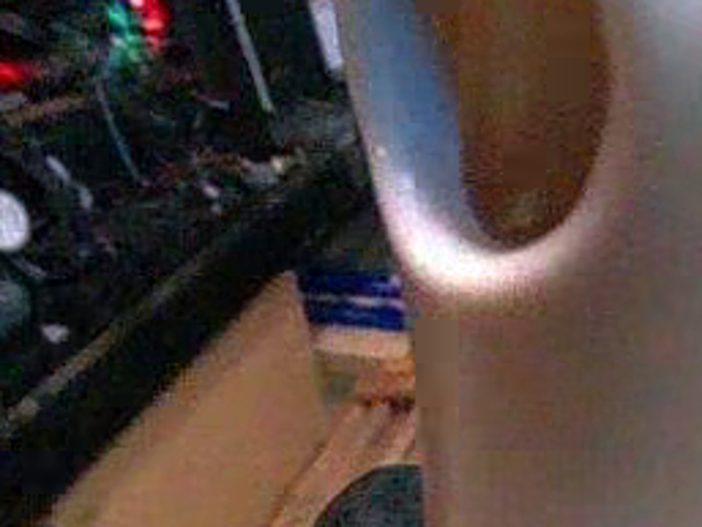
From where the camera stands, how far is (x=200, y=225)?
0.927m

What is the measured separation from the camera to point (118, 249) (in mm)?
924

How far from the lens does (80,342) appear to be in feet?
2.568

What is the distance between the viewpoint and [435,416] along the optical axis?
0.198 feet

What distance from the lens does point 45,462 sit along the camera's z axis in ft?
2.371

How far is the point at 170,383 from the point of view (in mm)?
815

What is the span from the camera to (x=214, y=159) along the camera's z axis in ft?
3.453

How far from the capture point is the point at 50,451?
729 millimetres
